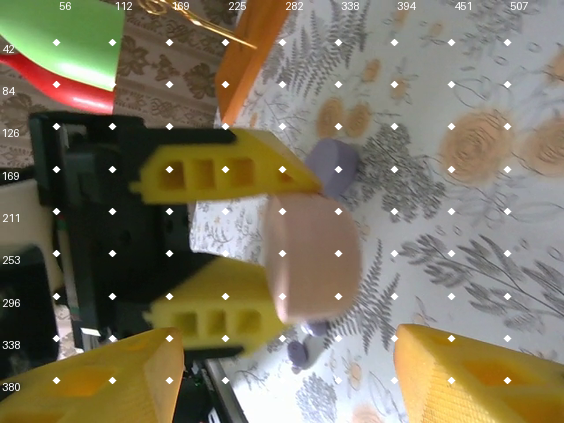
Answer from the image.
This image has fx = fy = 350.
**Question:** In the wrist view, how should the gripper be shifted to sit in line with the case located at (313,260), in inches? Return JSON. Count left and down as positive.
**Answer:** {"left_in": -0.3, "down_in": -0.5}

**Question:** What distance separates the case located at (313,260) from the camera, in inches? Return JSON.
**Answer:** {"result_in": 4.2}

